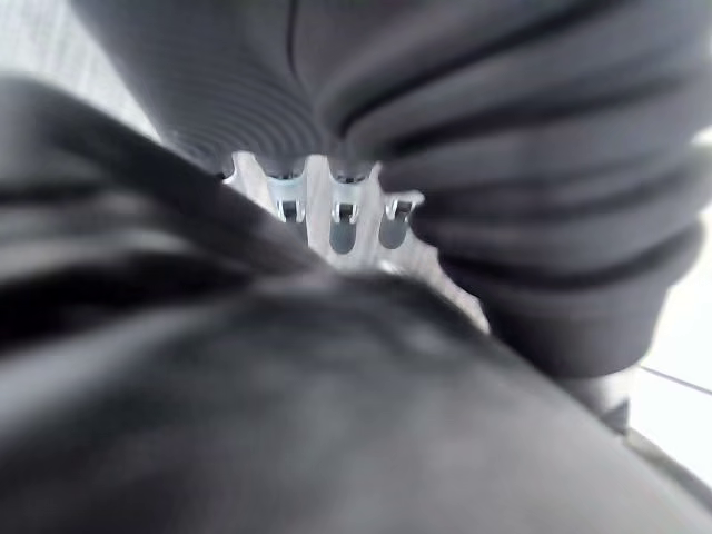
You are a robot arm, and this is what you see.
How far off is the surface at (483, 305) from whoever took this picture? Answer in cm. approximately 8.1 cm
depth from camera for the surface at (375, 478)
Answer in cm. approximately 5.6 cm
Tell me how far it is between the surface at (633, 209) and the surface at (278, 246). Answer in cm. approximately 9.3 cm
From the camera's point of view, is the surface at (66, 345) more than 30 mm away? yes
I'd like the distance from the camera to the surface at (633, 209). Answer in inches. approximately 2.2 in
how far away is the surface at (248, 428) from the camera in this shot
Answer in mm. approximately 65 mm
